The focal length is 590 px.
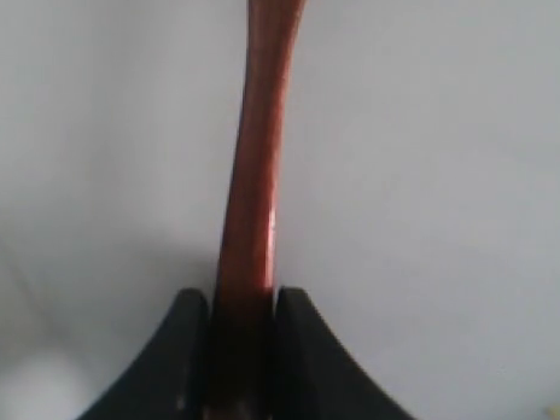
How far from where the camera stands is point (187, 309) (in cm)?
10.5

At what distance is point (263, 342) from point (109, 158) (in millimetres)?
49

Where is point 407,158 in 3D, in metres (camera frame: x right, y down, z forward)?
(0.026, -0.011, 0.125)

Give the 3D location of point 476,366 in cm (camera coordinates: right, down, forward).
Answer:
(4.1, 3.3, 13.2)

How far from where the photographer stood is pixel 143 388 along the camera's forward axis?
81mm

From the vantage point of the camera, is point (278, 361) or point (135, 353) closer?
point (278, 361)

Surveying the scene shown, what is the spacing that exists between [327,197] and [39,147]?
0.199ft

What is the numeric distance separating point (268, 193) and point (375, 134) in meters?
0.030

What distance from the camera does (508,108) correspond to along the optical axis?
124 millimetres

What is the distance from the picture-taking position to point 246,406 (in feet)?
0.349

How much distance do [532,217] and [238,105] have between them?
0.214ft

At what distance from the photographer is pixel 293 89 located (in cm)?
12.1

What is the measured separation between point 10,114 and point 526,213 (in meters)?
0.109

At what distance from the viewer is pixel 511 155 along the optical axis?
0.126m

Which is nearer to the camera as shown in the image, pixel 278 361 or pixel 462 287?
pixel 278 361

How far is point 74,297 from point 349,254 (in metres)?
0.059

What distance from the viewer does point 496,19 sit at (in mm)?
122

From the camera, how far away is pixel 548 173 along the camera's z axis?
0.127 metres

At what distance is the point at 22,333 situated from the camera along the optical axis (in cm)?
12.3

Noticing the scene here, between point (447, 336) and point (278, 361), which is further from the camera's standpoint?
point (447, 336)

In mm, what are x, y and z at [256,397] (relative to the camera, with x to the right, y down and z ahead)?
(-4, 33, 107)
